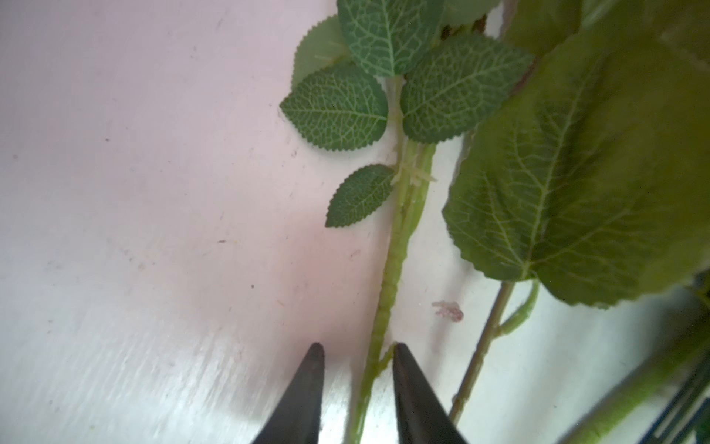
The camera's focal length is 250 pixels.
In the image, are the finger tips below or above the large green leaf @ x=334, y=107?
The finger tips appear below the large green leaf @ x=334, y=107 in the image.
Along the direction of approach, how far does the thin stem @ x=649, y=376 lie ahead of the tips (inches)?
Estimated 0.6 inches.
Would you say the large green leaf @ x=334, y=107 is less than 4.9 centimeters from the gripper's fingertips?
No
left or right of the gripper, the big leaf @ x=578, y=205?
Looks like right.
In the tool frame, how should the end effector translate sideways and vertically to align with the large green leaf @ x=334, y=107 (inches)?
The gripper should go 0.3 inches left and 3.2 inches up.
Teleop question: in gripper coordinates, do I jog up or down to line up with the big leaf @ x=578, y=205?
In the tool frame, the vertical direction toward the big leaf @ x=578, y=205 is up.
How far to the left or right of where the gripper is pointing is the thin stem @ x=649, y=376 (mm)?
Probably 148 millimeters right.
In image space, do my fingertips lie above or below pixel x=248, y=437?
In the image, the fingertips are above pixel x=248, y=437.
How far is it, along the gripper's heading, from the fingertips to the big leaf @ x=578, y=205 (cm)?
About 0.5 centimeters, forward only.
